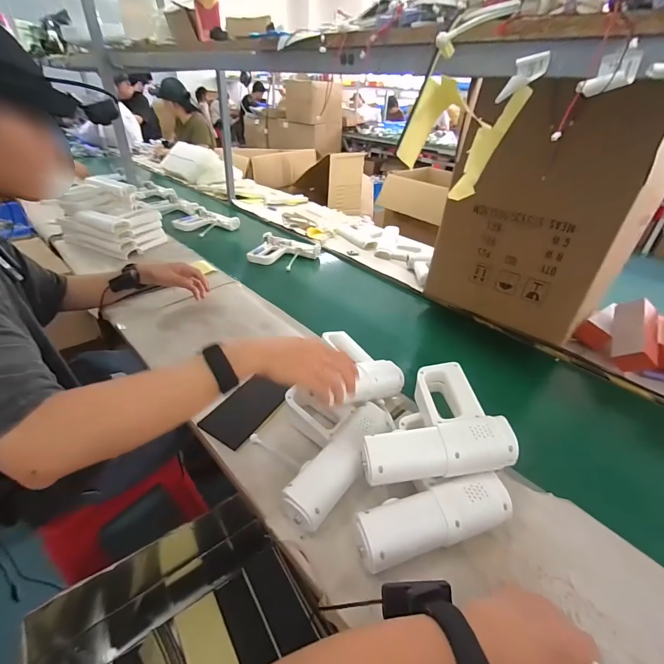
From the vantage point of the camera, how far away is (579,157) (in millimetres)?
630

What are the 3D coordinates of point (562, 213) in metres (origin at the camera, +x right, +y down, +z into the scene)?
(0.474, -0.243, 0.686)

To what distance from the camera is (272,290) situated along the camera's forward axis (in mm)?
1075

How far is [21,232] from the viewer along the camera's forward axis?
1.431 m

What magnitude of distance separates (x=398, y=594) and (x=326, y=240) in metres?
1.172

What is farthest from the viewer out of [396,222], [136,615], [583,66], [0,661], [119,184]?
[396,222]

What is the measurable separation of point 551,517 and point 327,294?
2.557 ft

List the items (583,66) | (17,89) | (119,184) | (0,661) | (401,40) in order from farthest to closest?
1. (119,184)
2. (0,661)
3. (17,89)
4. (401,40)
5. (583,66)

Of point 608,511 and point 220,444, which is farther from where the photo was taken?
point 608,511

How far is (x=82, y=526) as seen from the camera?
736 millimetres

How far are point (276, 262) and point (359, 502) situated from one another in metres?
0.889

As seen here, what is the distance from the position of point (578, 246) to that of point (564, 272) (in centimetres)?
5.7

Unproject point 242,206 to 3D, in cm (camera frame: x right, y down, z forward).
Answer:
(-45.6, -64.1, 170.2)

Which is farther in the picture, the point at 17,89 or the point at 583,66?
the point at 17,89

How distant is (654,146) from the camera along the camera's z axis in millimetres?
564

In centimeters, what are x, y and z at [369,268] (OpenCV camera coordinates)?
(13.0, -22.2, 117.0)

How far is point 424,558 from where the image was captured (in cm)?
45.4

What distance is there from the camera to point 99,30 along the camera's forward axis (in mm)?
1156

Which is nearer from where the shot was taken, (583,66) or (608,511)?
(583,66)

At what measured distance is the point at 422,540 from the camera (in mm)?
416

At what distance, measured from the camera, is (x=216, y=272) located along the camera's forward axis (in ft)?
3.509

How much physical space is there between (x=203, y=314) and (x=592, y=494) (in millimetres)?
1211

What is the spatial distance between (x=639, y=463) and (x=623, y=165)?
2.457 ft
